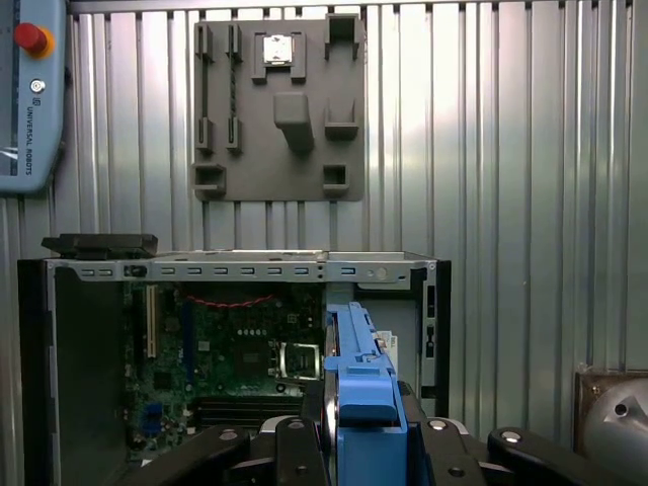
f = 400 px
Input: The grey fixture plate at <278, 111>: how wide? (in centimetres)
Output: 20.2 cm.
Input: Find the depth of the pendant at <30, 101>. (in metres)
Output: 0.466 m.
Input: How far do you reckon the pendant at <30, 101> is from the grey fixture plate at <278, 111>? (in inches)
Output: 13.0 in.
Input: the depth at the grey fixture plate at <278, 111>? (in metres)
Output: 0.349 m.
